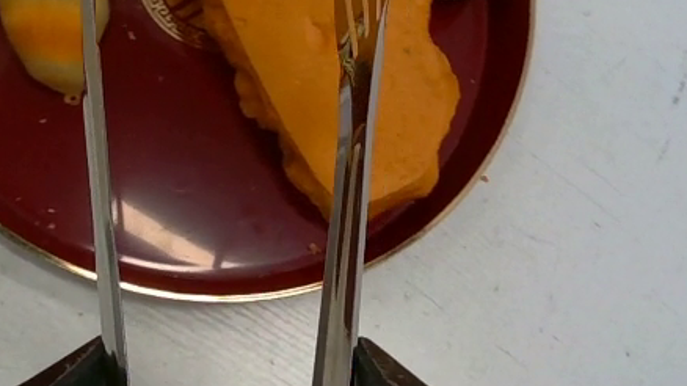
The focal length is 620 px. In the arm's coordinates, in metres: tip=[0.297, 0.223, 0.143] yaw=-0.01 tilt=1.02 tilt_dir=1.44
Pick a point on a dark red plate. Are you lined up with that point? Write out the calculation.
Dark red plate: pixel (215, 223)
Where the gripper would land if lowered vertically: (192, 354)
Gap right in the image ~ 0.008 m
Gap up in the image ~ 0.058 m
Image right, in the arm's axes = (cos(yaw), sin(yaw)) = (cos(-0.01), sin(-0.01)) = (1.000, -0.010)
Image up, in the arm's axes = (-sin(yaw), cos(yaw)) = (0.010, 1.000)
Move = gap right * image right + gap up * image up = 0.008 * (1.000, -0.010) + 0.058 * (0.010, 1.000) = (0.009, 0.058) m
Target = tip + move = (0.297, 0.223) + (0.009, 0.058) = (0.306, 0.281) m
Distance to move = sqrt(0.009**2 + 0.058**2) = 0.059 m
Lined up (within 0.02 m)? 0.059 >= 0.02, so no
